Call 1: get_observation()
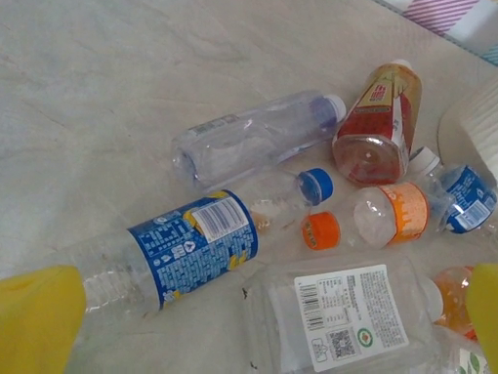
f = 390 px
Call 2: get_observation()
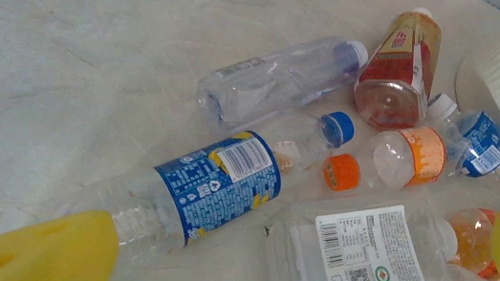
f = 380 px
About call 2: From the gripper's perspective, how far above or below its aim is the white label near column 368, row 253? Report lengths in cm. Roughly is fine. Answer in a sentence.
Seen from the wrist camera, the white label near column 368, row 253 sits off the gripper axis vertically, at 16 cm down.
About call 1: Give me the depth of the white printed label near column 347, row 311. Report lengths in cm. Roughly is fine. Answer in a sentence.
The white printed label near column 347, row 311 appears at a camera distance of 28 cm.
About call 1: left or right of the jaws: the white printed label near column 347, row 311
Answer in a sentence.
Compared with the jaws, the white printed label near column 347, row 311 is off to the right.
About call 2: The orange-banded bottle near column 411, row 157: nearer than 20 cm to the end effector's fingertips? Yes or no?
No
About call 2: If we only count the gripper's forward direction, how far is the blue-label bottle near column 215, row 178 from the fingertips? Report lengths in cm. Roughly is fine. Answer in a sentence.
The forward offset of the blue-label bottle near column 215, row 178 from the gripper's fingertips along the gripper's axis is 13 cm.
